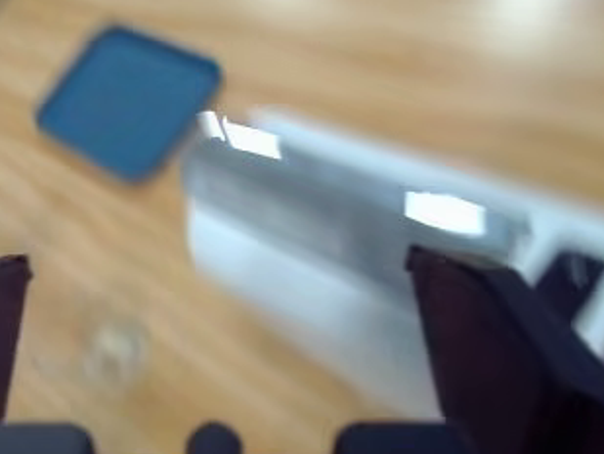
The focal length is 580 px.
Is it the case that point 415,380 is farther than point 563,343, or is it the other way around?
point 415,380

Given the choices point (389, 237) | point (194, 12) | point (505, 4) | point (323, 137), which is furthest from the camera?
point (194, 12)

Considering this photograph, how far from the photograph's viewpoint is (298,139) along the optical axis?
11.24 inches

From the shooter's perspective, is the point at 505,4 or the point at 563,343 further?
the point at 505,4

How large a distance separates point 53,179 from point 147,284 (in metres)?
0.214

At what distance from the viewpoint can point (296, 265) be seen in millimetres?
262

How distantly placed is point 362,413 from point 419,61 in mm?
320

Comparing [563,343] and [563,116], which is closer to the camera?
[563,343]

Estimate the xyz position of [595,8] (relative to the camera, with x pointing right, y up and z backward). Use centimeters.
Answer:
(23.4, 17.4, -53.0)

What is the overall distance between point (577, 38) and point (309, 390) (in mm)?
356

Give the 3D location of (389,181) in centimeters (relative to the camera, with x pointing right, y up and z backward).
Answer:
(3.7, 1.9, -25.8)

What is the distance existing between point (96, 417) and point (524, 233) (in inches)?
16.31

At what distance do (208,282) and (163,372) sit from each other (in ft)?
0.300

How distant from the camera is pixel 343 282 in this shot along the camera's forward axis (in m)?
0.250

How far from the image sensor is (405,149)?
20.71 inches

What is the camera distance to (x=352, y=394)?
17.30 inches

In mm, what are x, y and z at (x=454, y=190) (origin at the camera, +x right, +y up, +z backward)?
(60, 14, -249)

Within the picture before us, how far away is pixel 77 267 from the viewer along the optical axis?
58.6 cm

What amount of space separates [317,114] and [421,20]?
0.126 m

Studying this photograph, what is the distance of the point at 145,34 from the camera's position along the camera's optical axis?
710 millimetres

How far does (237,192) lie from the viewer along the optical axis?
0.914 ft

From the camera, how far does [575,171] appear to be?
47.0 centimetres

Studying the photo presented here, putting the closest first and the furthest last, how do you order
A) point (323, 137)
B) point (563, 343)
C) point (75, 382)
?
point (563, 343), point (323, 137), point (75, 382)
